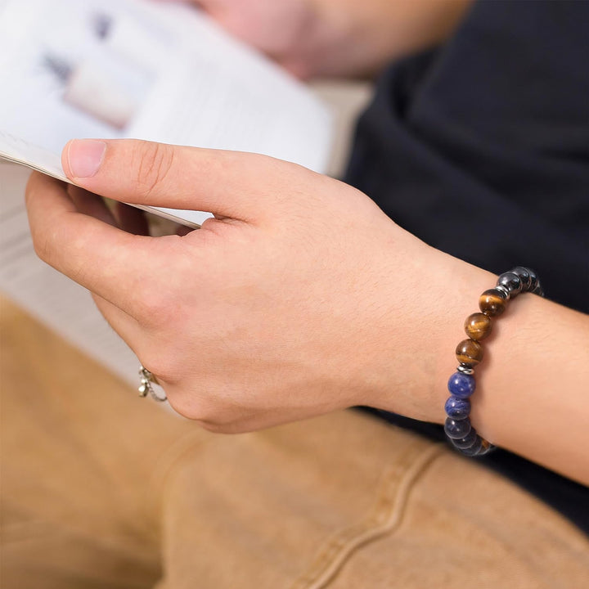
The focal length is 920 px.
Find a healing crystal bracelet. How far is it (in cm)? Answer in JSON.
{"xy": [475, 354], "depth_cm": 32.6}
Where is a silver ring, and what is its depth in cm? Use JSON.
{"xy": [149, 385], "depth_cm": 35.9}
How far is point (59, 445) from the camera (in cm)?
47.1
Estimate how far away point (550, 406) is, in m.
0.334
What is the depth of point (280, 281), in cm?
32.2
